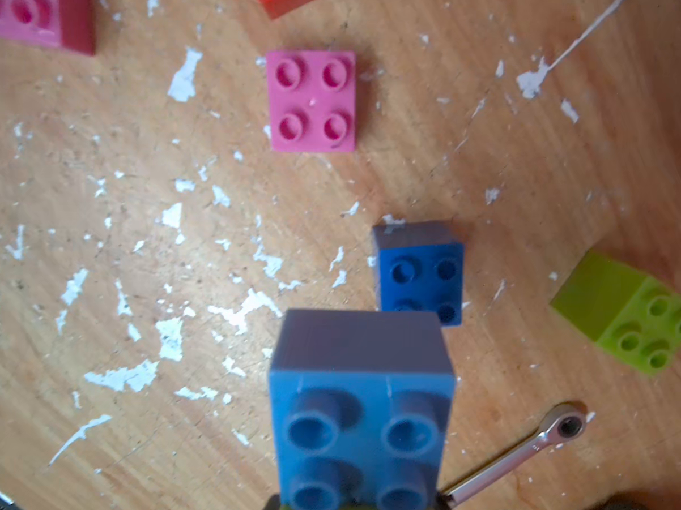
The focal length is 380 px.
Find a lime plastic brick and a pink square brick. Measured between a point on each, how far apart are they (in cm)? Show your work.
Lime plastic brick: pixel (637, 318), depth ≈ 15.1 cm
Pink square brick: pixel (312, 78), depth ≈ 13.6 cm
Difference in the image plane ≈ 15.0 cm
Depth difference = 15.1 - 13.6 = 1.5 cm
Straight-line distance = √(difference in the image plane² + depth difference²) = √(15.0² + 1.5²) = 15.1 cm
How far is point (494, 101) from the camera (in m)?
0.157
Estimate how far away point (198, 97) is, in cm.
15.4
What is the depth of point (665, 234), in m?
0.179
